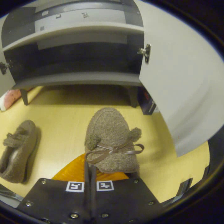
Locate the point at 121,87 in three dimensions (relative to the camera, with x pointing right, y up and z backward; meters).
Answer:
(0.059, 0.154, -0.542)

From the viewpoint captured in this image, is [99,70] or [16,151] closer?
[16,151]

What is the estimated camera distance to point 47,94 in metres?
0.433

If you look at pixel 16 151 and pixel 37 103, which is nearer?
pixel 16 151

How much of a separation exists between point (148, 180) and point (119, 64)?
540 millimetres

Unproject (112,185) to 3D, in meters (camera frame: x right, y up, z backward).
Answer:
(0.005, -0.069, -0.063)

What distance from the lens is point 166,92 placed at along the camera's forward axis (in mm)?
185

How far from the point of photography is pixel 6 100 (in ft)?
0.924

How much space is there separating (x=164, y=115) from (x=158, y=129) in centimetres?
19.8

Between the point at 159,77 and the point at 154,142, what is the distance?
0.782 ft

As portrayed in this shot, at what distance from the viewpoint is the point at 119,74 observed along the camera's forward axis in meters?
0.347

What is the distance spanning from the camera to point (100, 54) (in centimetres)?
47.9

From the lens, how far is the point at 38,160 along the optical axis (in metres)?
0.208

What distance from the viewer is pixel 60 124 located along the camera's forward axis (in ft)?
1.045

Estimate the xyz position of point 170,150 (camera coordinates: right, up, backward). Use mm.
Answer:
(222, -152, -299)

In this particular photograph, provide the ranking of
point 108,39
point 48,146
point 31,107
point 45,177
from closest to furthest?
point 45,177 → point 48,146 → point 31,107 → point 108,39

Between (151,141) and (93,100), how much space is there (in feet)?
0.999

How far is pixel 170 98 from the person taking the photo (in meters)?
0.174

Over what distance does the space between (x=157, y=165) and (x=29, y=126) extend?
0.429 m

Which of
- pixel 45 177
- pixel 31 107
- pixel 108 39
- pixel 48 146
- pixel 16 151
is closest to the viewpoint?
pixel 16 151

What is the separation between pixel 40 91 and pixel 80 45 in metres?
0.376

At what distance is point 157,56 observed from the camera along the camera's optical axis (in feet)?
0.619
